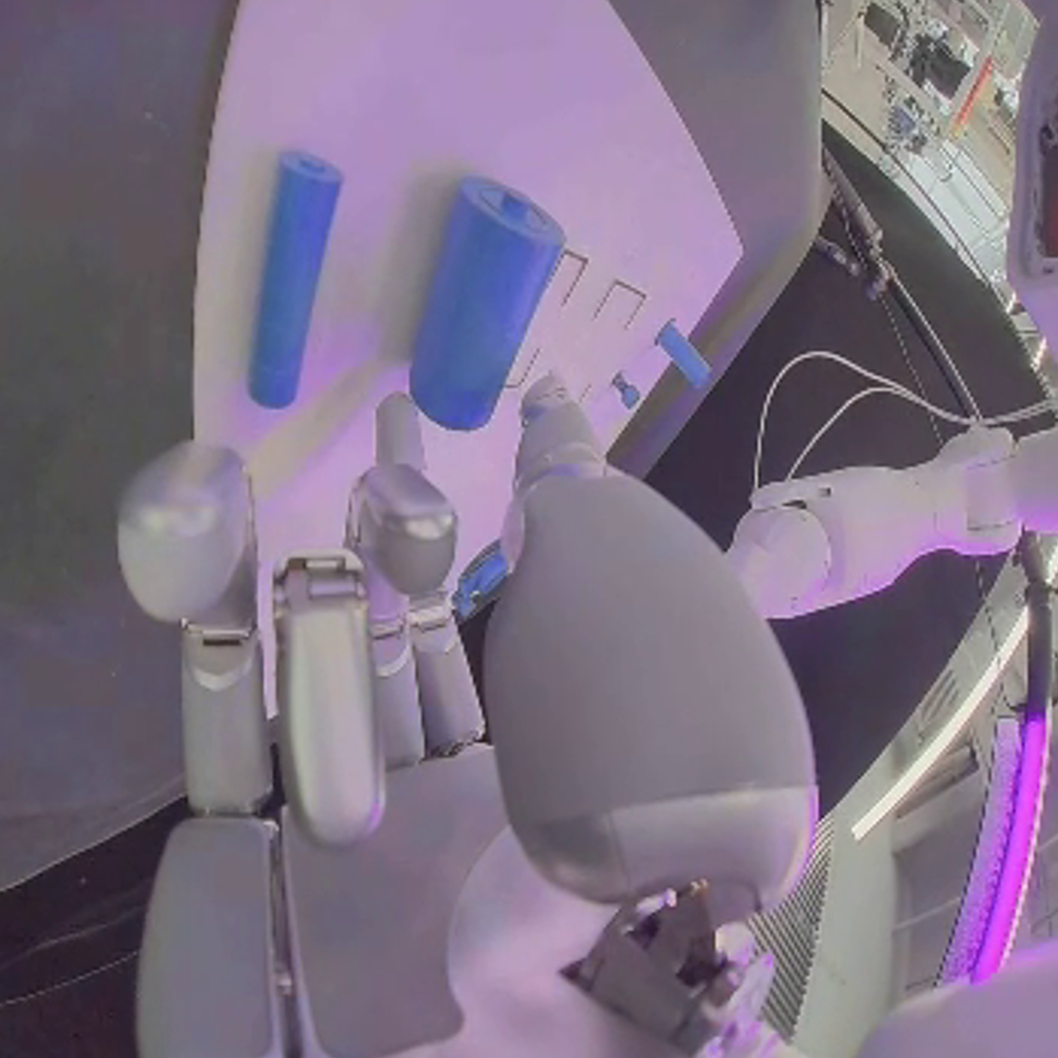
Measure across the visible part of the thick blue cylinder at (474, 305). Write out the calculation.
Actual size ≈ 2.9 cm
Edges: (433, 294), (529, 322)
Size in pixels = √((529 - 433)² + (322 - 294)²) = 100 px
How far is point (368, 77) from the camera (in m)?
0.070
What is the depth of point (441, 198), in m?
0.106
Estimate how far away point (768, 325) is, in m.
0.615
